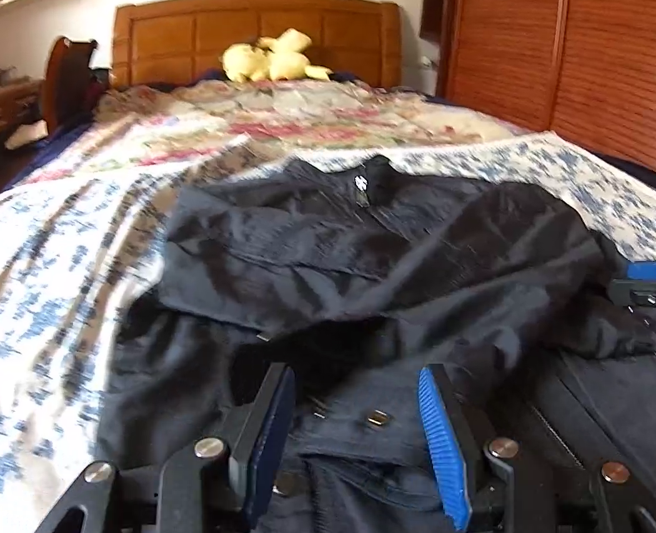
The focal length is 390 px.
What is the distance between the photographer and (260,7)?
4.932ft

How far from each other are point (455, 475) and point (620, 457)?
18.2 centimetres

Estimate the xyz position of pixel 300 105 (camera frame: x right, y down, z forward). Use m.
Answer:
(-0.108, -0.593, 1.335)

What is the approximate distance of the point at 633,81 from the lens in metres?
0.689

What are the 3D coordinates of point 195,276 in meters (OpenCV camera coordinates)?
(-0.108, 0.008, 0.302)

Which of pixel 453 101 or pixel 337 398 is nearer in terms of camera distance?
pixel 337 398

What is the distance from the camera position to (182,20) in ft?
4.701

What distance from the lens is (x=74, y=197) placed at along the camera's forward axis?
0.521 m

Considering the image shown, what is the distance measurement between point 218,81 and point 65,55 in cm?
66.4

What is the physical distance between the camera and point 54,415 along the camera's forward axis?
0.645 ft

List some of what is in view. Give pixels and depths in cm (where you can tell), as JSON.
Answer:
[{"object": "black jacket", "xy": [395, 260]}, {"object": "yellow plush toy", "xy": [273, 57], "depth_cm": 150.5}, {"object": "slatted wardrobe", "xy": [613, 16], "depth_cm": 67.7}]

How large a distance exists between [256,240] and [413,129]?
2.573ft

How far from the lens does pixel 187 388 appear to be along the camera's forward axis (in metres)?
0.217

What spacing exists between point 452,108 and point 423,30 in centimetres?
106.5

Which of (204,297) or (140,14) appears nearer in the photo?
(204,297)

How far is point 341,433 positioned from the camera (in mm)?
173

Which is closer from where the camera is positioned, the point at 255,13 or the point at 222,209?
the point at 222,209

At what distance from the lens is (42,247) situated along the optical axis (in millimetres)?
383
